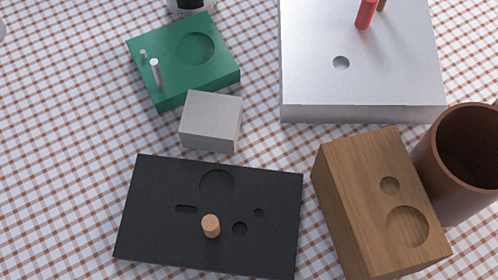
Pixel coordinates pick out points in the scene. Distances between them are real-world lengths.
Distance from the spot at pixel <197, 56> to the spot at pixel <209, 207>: 0.147 meters
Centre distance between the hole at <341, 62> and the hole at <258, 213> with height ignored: 0.151 meters
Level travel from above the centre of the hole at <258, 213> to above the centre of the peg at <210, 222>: 0.040 meters
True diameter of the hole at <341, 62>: 0.015 meters
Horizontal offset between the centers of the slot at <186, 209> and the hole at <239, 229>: 0.047 meters
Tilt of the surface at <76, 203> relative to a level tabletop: 0 deg
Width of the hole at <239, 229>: 0.013 meters
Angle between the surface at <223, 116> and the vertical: 90 deg
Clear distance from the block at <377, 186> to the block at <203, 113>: 0.069 meters
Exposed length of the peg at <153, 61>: 0.045 meters
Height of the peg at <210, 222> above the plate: 0.023 meters
